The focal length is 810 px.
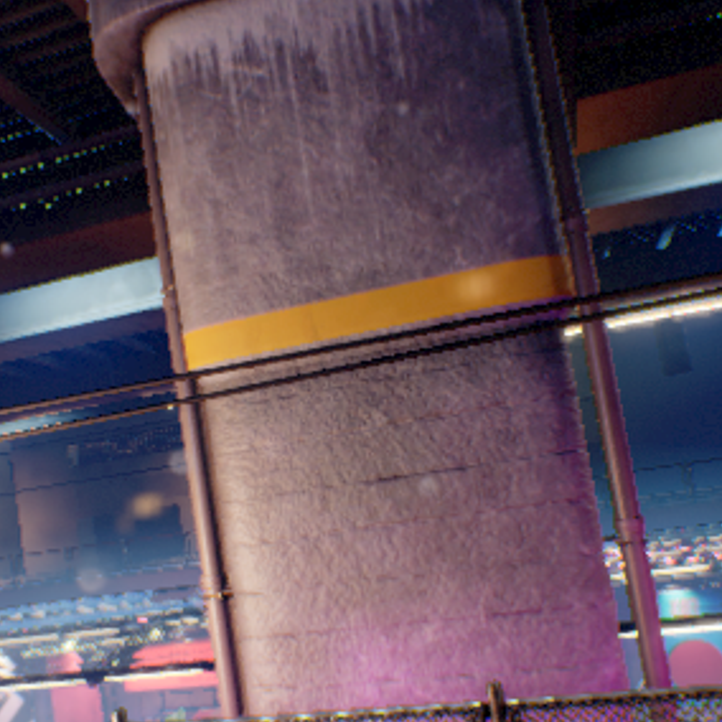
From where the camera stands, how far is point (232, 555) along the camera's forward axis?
6.84 meters

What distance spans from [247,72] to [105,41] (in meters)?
1.50

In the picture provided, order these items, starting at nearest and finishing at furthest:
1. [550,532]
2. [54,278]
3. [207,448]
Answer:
[550,532] < [207,448] < [54,278]

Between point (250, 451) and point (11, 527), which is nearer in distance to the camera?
point (250, 451)

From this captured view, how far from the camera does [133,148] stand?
11934mm

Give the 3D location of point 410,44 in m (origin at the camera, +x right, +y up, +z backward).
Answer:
(0.36, 2.54, -6.83)

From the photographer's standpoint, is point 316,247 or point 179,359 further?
point 179,359

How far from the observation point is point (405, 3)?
6.88 m

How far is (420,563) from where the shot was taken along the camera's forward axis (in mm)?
6444

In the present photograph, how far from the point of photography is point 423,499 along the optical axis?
6.49 meters

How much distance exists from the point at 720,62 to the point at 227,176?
22.0 ft

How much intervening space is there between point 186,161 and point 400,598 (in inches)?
163

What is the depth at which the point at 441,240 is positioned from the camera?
6.62 meters

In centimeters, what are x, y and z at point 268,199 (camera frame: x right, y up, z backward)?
(-82, 134, -694)

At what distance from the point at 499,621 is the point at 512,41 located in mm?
4562

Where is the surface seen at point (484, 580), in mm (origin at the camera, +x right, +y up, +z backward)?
(927, -1728, -6338)

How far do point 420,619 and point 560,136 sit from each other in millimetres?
4290

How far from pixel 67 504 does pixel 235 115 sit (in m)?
50.9

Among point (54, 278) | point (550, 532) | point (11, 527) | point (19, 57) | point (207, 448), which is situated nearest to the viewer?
point (550, 532)

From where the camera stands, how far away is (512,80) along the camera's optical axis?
22.0ft

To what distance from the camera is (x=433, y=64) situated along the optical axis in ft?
22.2

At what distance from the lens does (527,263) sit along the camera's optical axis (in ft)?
21.3

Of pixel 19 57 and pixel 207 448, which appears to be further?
pixel 19 57
